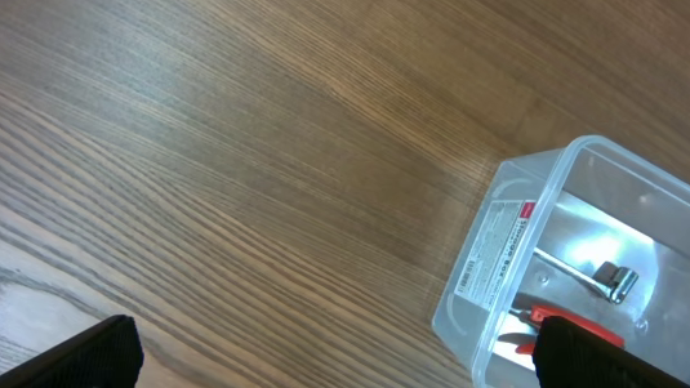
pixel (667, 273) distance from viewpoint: 0.400 m.
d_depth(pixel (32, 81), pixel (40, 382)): 0.224 m.
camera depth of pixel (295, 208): 0.328 m.
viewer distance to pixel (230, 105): 0.316 m.
